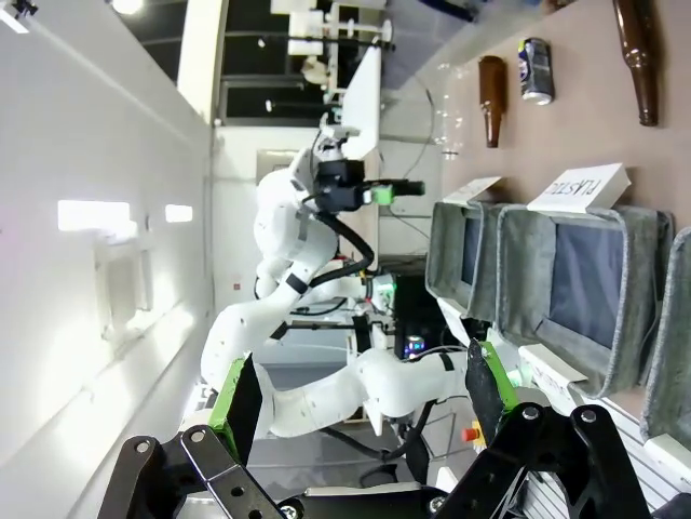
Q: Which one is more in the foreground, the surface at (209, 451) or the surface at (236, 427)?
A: It's the surface at (209, 451).
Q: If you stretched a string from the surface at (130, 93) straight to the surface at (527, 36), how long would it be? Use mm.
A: Roughly 3101 millimetres in a straight line.
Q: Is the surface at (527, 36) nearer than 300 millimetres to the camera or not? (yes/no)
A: No
